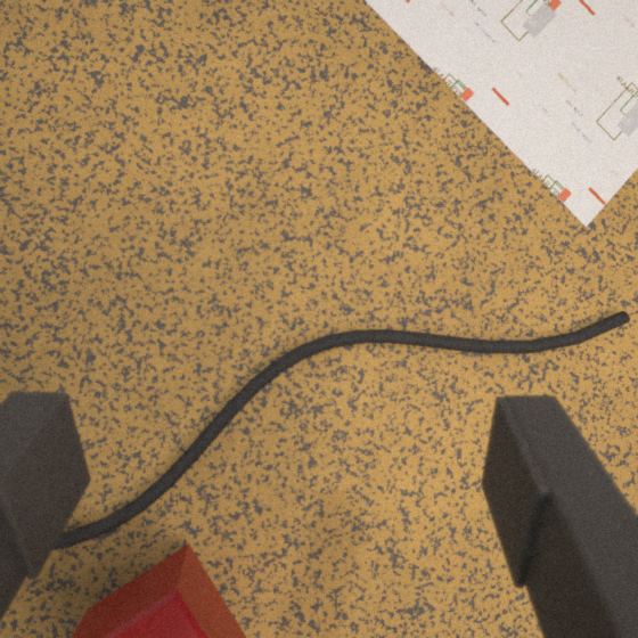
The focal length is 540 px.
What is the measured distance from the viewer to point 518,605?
0.19 m

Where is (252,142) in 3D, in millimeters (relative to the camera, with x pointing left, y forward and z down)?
(23, 184, -60)

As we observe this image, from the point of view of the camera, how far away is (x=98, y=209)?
17.6 centimetres

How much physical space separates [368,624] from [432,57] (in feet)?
0.65

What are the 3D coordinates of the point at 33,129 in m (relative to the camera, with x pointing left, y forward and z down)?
(0.092, 0.174, -0.061)

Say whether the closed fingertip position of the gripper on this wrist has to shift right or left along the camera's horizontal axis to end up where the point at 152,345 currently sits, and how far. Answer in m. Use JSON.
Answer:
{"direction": "left", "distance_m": 0.047}

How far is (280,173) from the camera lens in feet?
0.61

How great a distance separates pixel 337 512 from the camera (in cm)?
18.1

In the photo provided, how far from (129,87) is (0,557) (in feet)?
0.49

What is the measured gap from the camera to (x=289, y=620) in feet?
0.58

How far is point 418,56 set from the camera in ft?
0.64

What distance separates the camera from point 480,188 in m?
0.20

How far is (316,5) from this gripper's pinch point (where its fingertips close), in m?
0.16

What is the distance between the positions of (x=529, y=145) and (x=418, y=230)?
54mm

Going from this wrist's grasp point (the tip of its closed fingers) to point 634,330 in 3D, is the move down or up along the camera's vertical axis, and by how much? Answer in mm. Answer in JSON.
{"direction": "up", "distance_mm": 19}

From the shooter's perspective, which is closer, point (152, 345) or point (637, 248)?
point (152, 345)

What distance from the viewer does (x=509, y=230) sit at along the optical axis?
19.6 centimetres

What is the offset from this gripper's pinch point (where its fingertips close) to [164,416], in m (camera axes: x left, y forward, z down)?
(0.043, 0.070, 0.008)

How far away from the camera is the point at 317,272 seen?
185mm

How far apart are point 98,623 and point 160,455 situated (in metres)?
0.05

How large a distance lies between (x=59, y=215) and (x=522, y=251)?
6.27 inches

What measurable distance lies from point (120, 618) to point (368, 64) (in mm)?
190

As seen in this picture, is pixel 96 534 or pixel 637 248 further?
pixel 637 248

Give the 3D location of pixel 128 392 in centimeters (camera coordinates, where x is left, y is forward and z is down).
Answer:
(6.1, 17.4, 2.4)
